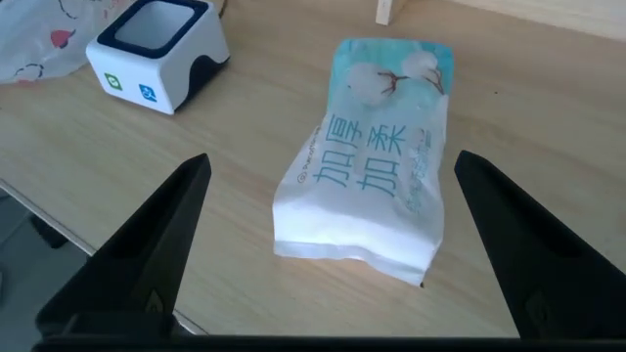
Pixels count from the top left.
Q1. Compute the norm of the vector from the spot at pixel column 451, row 41 to the spot at pixel column 593, row 31. (Unit: m) A rough figure will do.
A1. 0.14

Q2. Estimate the camera's range to the spot at pixel column 451, row 41. (Unit: m) A rough figure will do.
A2. 0.35

Q3. What depth does the camera see the spot at pixel column 341, row 21 at? (Unit: m) A rough figure will do.
A3. 0.38

Q4. Between the spot at pixel column 341, row 21 and the spot at pixel column 582, row 33, what's the distance? (Unit: m) A rough figure will do.
A4. 0.25

Q5. I need to know: is the spot at pixel column 582, row 33 over 0.2 m from the camera? True or false?
A5. True

Q6. please estimate depth for the spot at pixel column 593, row 31
(Unit: m) A rough figure will do.
A6. 0.33

